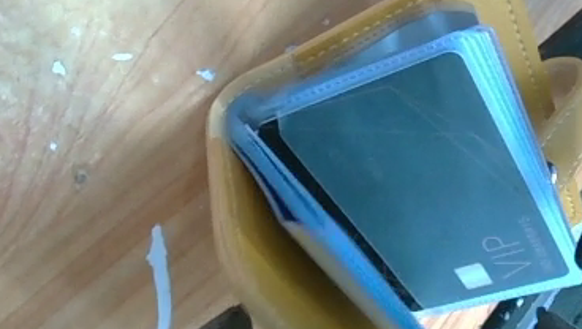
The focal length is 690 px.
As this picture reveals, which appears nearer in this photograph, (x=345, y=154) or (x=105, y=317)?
(x=345, y=154)

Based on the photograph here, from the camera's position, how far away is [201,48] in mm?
174

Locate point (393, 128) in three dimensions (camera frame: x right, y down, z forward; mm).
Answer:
(21, -7, 138)

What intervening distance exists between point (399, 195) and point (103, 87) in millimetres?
69

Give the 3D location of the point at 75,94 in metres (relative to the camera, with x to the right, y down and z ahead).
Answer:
(-0.045, -0.014, 0.156)

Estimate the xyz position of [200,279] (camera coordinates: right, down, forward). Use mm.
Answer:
(-23, 30, 179)

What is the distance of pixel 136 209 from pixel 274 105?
0.046 m

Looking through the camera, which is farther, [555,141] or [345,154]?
[555,141]

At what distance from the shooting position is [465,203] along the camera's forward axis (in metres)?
0.144

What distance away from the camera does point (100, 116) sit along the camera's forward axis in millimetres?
160

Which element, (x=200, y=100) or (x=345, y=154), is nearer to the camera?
(x=345, y=154)

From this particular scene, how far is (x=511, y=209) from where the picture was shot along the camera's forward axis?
141 mm

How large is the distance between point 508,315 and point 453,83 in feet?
0.578

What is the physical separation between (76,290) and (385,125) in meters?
0.079

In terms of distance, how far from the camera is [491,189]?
14.0cm

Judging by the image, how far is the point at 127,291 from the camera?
167 millimetres

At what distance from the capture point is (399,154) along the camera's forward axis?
0.141 meters

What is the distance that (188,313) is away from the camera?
0.583ft

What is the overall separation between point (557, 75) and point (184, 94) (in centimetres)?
10.0

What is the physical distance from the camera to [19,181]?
15.1 centimetres

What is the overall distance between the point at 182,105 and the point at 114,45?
0.068ft
